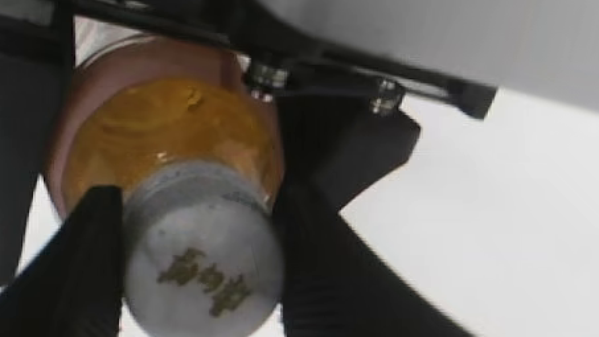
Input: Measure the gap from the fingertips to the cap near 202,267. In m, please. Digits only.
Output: 0.015
